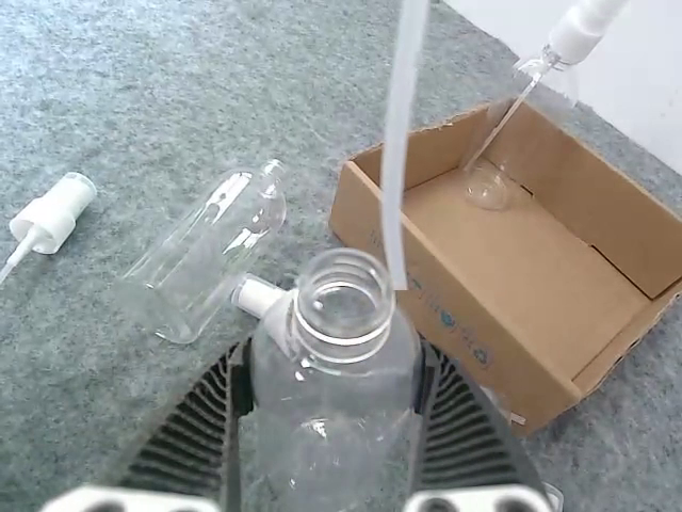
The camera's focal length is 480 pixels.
Query: What margin of depth does the spot at (469,349) have over the spot at (335,393) in inches?
Result: 4.5
Query: Which one is closer to the lens, the spot at (642,428) or the spot at (442,260), in this image?
Result: spot at (442,260)
Query: Of the spot at (164,54) and the spot at (421,254), which one is farther from the camera?
Result: spot at (164,54)
Query: The cardboard box @ (448,310) from the spot at (421,254), distance in inches?
Result: 1.2
Query: Say the depth of the cardboard box @ (448,310). (Unit: inches)
Result: 9.1
Query: What is the true 3D distance from the spot at (368,200) to the spot at (642,428) in inches?
Result: 7.5
Query: how far away is the spot at (368,200) from the camera in this shot
(Unit: inches)
Result: 9.6
